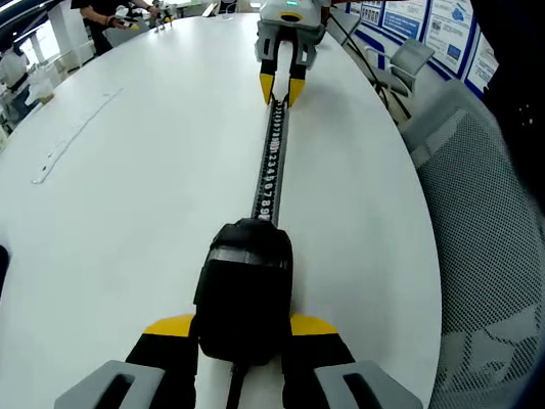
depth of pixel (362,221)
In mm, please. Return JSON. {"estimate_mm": 217}
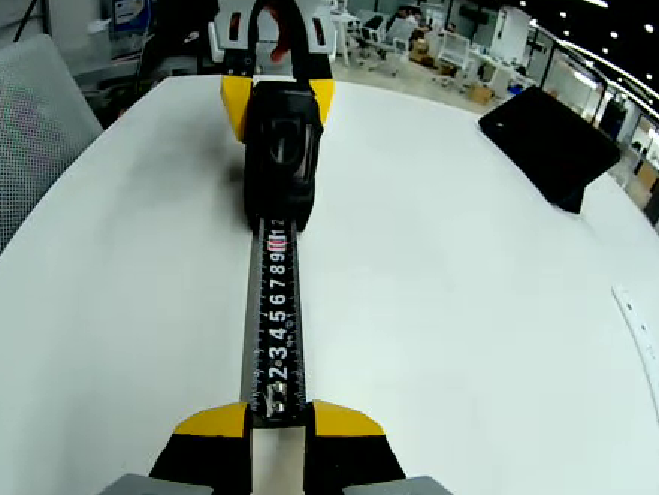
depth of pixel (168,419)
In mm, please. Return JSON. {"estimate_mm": 113}
